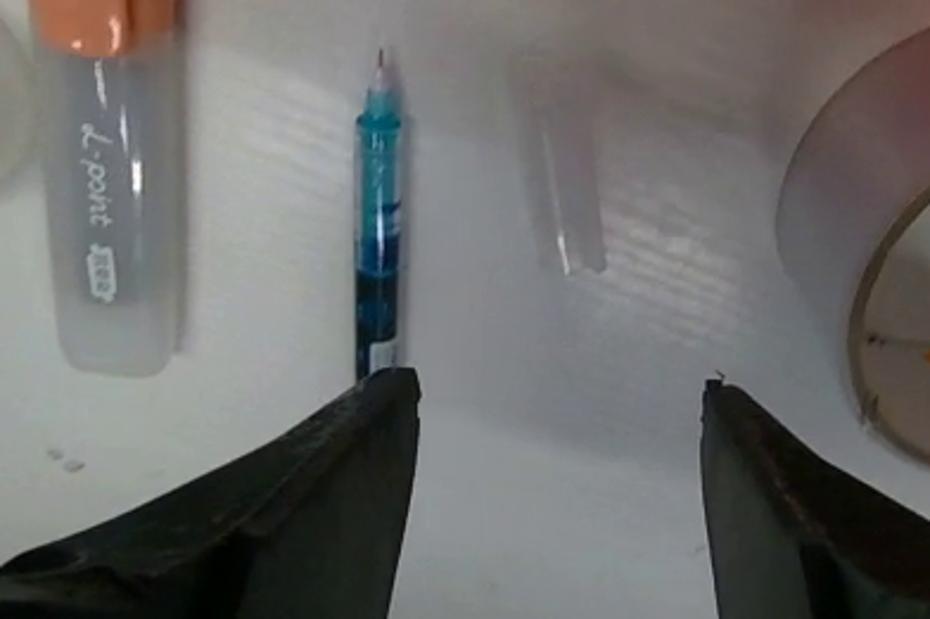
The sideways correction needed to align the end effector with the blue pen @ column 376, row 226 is 3.9 cm left.
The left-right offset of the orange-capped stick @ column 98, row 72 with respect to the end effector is 8.1 cm left.
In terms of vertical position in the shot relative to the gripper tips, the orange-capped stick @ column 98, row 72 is further up.
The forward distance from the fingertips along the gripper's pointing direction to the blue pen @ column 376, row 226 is 5.0 cm.
